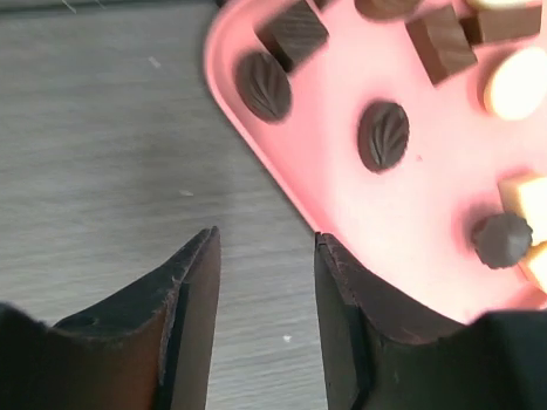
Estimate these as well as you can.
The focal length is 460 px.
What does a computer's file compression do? It encodes a file's data so that it takes up less storage space.
Find the depth of the point at [135, 158]. [inches] Reply in plain English. It's about 8.6 inches away.
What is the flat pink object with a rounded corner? It is a tray.
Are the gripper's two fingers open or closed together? Open, with a gap
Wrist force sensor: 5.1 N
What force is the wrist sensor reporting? The wrist sensor is reporting a force of 5.1 N.
Give me the depth of the chocolate at [383, 135]. [inches] Reply in plain English. The depth is 8.7 inches.
How far is the pink tray at [425, 199] from me, looking through this camera? [inches] Reply in plain English. It's about 9.5 inches away.
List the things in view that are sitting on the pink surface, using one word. Chocolates
Report the depth value at the point at [336, 285]. [inches] Reply in plain English. The point at [336, 285] sits about 3.8 inches away.
